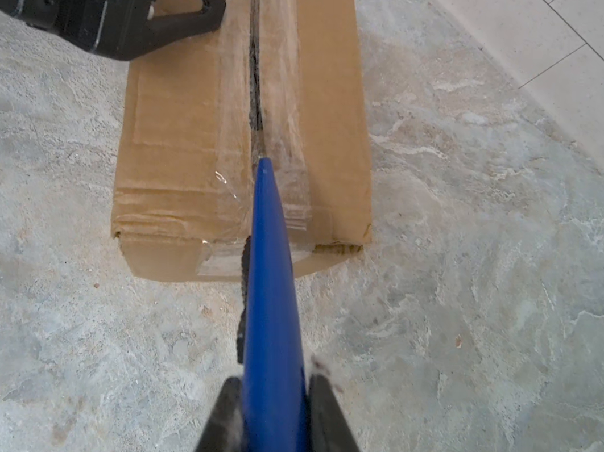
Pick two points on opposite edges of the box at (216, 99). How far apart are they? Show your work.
Actual size ≈ 12.5 cm
Endpoints: (126, 101), (362, 98)
Size in the image = √((362 - 126)² + (101 - 98)²) = 236 px
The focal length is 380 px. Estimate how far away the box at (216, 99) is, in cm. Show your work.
Distance from the camera = focal length × actual size / size in the image = 380 × 12.5 / 236 = 20.1 cm
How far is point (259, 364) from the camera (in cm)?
8.3
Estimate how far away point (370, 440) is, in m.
0.318
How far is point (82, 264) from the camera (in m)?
0.301
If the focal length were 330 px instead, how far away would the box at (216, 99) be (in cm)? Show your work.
Distance from the camera = focal length × actual size / size in the image = 330 × 12.5 / 236 = 17.5 cm
